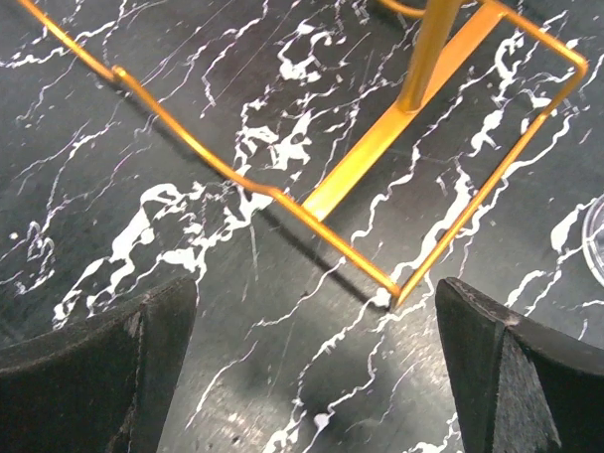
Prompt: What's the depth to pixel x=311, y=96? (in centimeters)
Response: 25.8 cm

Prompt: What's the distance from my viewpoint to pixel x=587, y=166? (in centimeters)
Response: 23.7 cm

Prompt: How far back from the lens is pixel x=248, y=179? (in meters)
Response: 0.248 m

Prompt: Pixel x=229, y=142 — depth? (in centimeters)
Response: 25.4 cm

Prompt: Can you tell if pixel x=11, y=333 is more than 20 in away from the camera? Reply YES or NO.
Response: NO

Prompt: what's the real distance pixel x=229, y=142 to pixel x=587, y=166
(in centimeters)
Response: 20.8 cm

